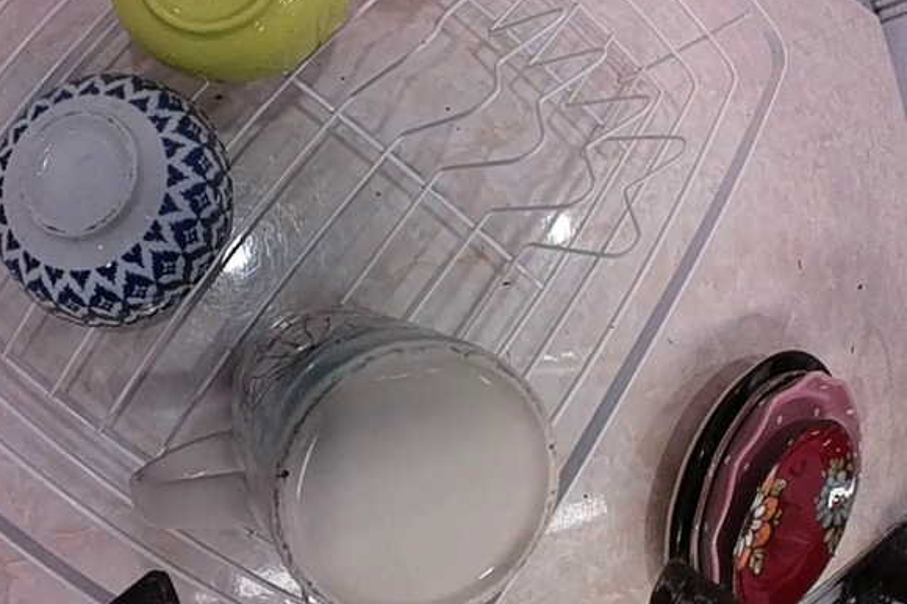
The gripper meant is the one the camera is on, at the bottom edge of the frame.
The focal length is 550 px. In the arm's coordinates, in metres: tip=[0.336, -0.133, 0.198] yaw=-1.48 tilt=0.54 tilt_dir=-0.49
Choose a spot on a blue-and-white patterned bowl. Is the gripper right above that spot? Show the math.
Blue-and-white patterned bowl: pixel (113, 183)
Where the gripper would land: (374, 545)
Offset right in the picture: about -0.075 m
Offset up in the picture: about 0.104 m
Picture right, in the arm's axes = (cos(yaw), sin(yaw)) = (cos(-1.48), sin(-1.48)) = (0.091, -0.996)
Picture up, in the arm's axes = (-sin(yaw), cos(yaw)) = (0.996, 0.091)
Move = offset right * picture right + offset up * picture up = -0.075 * (0.091, -0.996) + 0.104 * (0.996, 0.091) = (0.097, 0.084) m
Target = tip + move = (0.336, -0.133) + (0.097, 0.084) = (0.433, -0.049) m
Distance to move = sqrt(0.097^2 + 0.084^2) = 0.128 m
Lined up (within 0.02 m)? 0.128 >= 0.02, so no
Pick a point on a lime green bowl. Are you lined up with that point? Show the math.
Lime green bowl: pixel (224, 16)
Where the gripper would land: (374, 545)
Offset right in the picture: about -0.038 m
Offset up in the picture: about 0.168 m
Picture right, in the arm's axes = (cos(yaw), sin(yaw)) = (cos(-1.48), sin(-1.48)) = (0.091, -0.996)
Picture up, in the arm's axes = (-sin(yaw), cos(yaw)) = (0.996, 0.091)
Move = offset right * picture right + offset up * picture up = -0.038 * (0.091, -0.996) + 0.168 * (0.996, 0.091) = (0.164, 0.053) m
Target = tip + move = (0.336, -0.133) + (0.164, 0.053) = (0.500, -0.080) m
Distance to move = sqrt(0.164^2 + 0.053^2) = 0.172 m
Lined up (within 0.02 m)? 0.172 >= 0.02, so no
